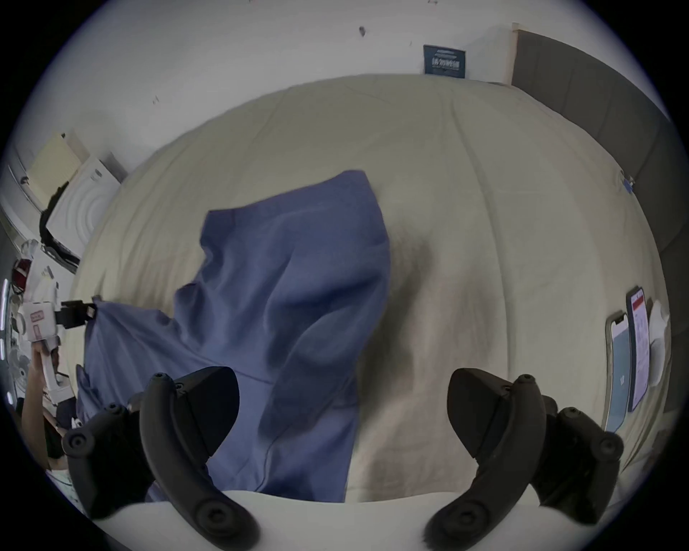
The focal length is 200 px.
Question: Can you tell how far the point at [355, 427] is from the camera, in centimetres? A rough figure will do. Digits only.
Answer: 10

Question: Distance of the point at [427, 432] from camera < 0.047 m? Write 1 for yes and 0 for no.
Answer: 0

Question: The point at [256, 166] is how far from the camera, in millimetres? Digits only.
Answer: 229

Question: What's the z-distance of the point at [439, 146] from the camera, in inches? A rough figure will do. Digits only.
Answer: 7

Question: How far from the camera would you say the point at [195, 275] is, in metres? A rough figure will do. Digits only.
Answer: 0.17

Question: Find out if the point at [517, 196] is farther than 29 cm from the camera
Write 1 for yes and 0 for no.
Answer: 0

